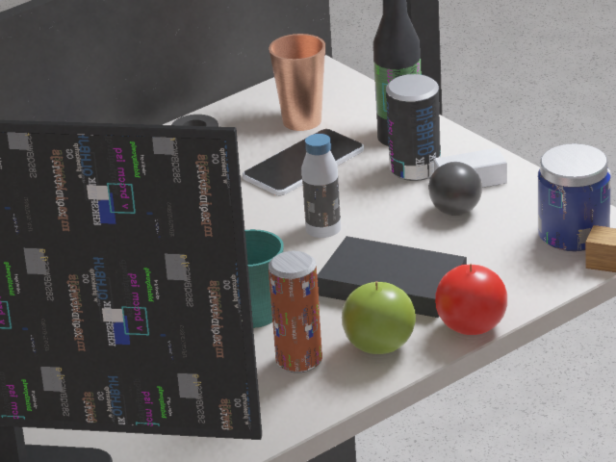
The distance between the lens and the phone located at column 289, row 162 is 307 cm.
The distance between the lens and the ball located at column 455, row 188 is 291 cm.
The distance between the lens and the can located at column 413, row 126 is 298 cm.
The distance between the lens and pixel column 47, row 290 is 236 cm.
